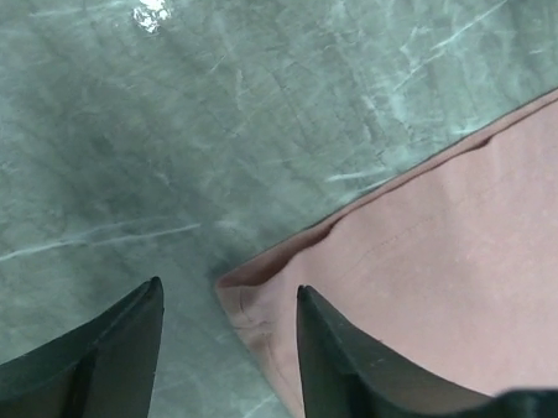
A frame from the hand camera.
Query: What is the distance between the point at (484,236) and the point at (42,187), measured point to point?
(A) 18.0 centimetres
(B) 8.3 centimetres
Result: A
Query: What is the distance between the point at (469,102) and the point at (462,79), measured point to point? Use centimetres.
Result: 1.0 centimetres
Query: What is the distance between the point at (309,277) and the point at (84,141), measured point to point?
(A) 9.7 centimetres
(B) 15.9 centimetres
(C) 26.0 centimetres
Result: A
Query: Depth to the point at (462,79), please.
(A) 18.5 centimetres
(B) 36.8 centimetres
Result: A
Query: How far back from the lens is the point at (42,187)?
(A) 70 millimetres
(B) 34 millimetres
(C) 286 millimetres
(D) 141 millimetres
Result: D
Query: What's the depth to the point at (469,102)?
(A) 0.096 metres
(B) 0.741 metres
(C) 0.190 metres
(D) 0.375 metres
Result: C
